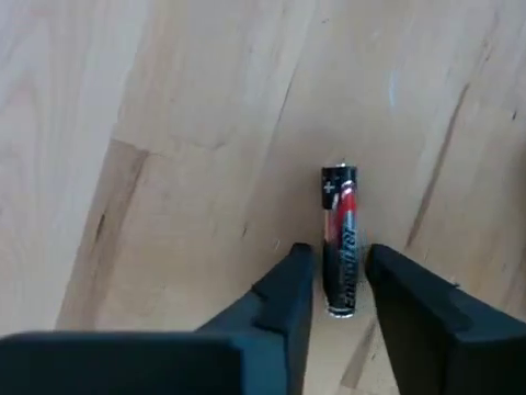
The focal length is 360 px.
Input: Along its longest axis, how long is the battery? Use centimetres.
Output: 4.2
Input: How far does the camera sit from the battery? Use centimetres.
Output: 9.4
